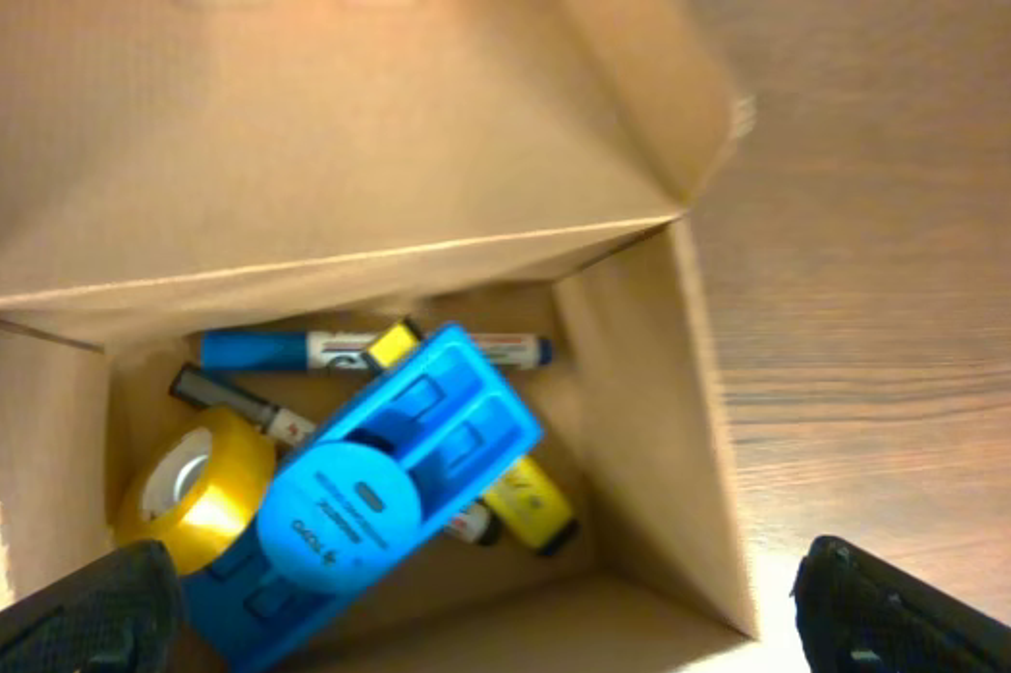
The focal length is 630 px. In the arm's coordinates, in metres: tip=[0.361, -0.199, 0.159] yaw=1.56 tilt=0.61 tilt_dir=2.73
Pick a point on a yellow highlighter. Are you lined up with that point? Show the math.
Yellow highlighter: at (525, 500)
Going straight down, the gripper lands at: (392, 483)
Gap right in the image ~ 0.057 m
Gap up in the image ~ -0.010 m
Image right, in the arm's axes = (cos(yaw), sin(yaw)) = (cos(1.56), sin(1.56)) = (0.011, 1.000)
Image up, in the arm's axes = (-sin(yaw), cos(yaw)) = (-1.000, 0.011)
Move = gap right * image right + gap up * image up = 0.057 * (0.011, 1.000) + (-0.010) * (-1.000, 0.011) = (0.011, 0.057) m
New position = tip + move = (0.361, -0.199) + (0.011, 0.057) = (0.372, -0.142) m
Length of the move = sqrt(0.011**2 + 0.057**2) = 0.058 m
Lined up (within 0.02 m)? 0.058 >= 0.02, so no
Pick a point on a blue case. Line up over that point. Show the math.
Blue case: at (433, 432)
Going straight down, the gripper lands at: (392, 483)
Gap right in the image ~ 0.013 m
Gap up in the image ~ 0.017 m
Image right, in the arm's axes = (cos(yaw), sin(yaw)) = (cos(1.56), sin(1.56)) = (0.011, 1.000)
Image up, in the arm's axes = (-sin(yaw), cos(yaw)) = (-1.000, 0.011)
Move = gap right * image right + gap up * image up = 0.013 * (0.011, 1.000) + 0.017 * (-1.000, 0.011) = (-0.017, 0.013) m
New position = tip + move = (0.361, -0.199) + (-0.017, 0.013) = (0.344, -0.186) m
Length of the move = sqrt((-0.017)**2 + 0.013**2) = 0.021 m
Lined up to begin with (within 0.02 m)? 0.021 >= 0.02, so no
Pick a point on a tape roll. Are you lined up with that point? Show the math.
Tape roll: at (191, 500)
Going straight down, the gripper lands at: (392, 483)
Gap right in the image ~ -0.062 m
Gap up in the image ~ -0.004 m
Image right, in the arm's axes = (cos(yaw), sin(yaw)) = (cos(1.56), sin(1.56)) = (0.011, 1.000)
Image up, in the arm's axes = (-sin(yaw), cos(yaw)) = (-1.000, 0.011)
Move = gap right * image right + gap up * image up = -0.062 * (0.011, 1.000) + (-0.004) * (-1.000, 0.011) = (0.003, -0.062) m
New position = tip + move = (0.361, -0.199) + (0.003, -0.062) = (0.364, -0.261) m
Length of the move = sqrt(0.003**2 + (-0.062)**2) = 0.062 m
Lined up (within 0.02 m)? 0.062 >= 0.02, so no
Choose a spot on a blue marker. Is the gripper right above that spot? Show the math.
Blue marker: at (240, 349)
Going straight down, the gripper lands at: (392, 483)
Gap right in the image ~ -0.055 m
Gap up in the image ~ 0.046 m
Image right, in the arm's axes = (cos(yaw), sin(yaw)) = (cos(1.56), sin(1.56)) = (0.011, 1.000)
Image up, in the arm's axes = (-sin(yaw), cos(yaw)) = (-1.000, 0.011)
Move = gap right * image right + gap up * image up = -0.055 * (0.011, 1.000) + 0.046 * (-1.000, 0.011) = (-0.047, -0.054) m
New position = tip + move = (0.361, -0.199) + (-0.047, -0.054) = (0.314, -0.253) m
Length of the move = sqrt((-0.047)**2 + (-0.054)**2) = 0.072 m
Lined up (within 0.02 m)? 0.072 >= 0.02, so no
